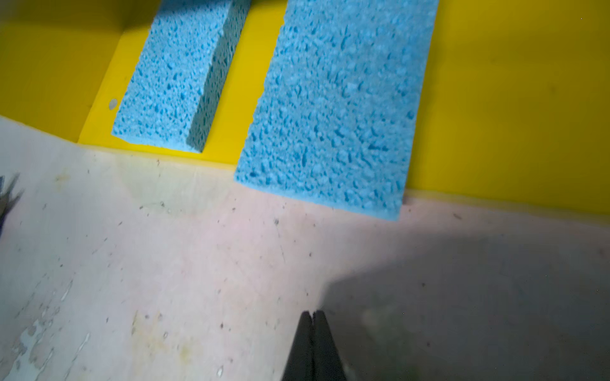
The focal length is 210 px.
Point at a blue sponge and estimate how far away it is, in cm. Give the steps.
Position in the image: (327, 151)
Edge pixels: (264, 82), (417, 110)
Size in pixels = √((417 - 264)² + (110 - 82)²) = 156 px
Real size ≈ 7.5 cm
Depth = focal length × real size / size in pixels = 210 × 7.5 / 156 = 10.1 cm
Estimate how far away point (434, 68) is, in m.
0.102
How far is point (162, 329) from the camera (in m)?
0.132
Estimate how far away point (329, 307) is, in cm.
10.5
